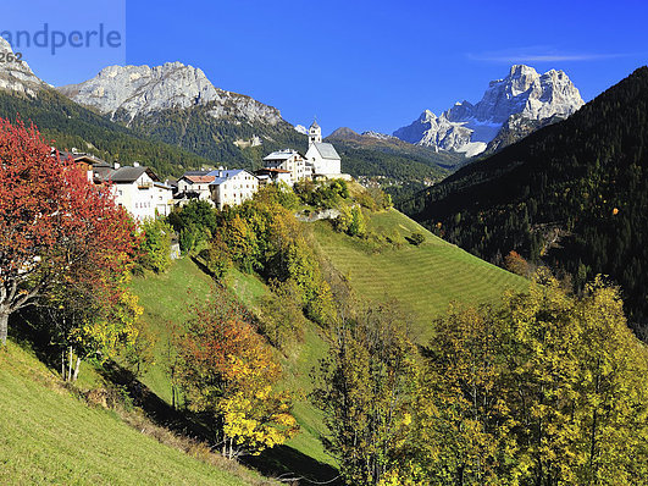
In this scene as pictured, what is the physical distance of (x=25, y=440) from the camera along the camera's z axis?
1734 centimetres

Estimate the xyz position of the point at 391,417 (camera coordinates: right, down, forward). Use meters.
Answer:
(4.78, 12.48, 30.27)

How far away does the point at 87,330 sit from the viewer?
29.9m

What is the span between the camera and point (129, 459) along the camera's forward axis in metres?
21.0

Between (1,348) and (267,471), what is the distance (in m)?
22.6

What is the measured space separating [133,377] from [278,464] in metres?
16.0

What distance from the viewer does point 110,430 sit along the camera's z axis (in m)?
25.0

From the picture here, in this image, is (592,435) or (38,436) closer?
(38,436)

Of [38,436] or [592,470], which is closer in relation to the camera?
[38,436]

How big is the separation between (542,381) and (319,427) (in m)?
32.1

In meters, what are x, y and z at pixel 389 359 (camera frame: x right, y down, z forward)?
(5.04, 8.97, 32.48)

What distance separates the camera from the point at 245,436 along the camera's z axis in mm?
34140

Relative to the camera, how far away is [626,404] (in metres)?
27.9

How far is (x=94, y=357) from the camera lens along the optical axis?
32.5 m

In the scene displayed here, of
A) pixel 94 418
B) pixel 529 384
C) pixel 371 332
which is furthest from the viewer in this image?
pixel 371 332

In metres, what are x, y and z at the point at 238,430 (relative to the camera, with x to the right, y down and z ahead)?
(-6.48, 14.18, 31.48)

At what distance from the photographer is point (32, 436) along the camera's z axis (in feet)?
59.3

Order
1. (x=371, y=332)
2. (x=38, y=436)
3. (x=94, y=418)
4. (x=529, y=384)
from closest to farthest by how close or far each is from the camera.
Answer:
(x=38, y=436), (x=94, y=418), (x=529, y=384), (x=371, y=332)

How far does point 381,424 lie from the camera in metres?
31.4

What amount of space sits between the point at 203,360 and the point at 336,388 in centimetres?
1073

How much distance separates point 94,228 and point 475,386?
29.6 m

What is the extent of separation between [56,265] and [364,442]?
2439 cm

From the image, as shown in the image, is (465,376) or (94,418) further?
(465,376)
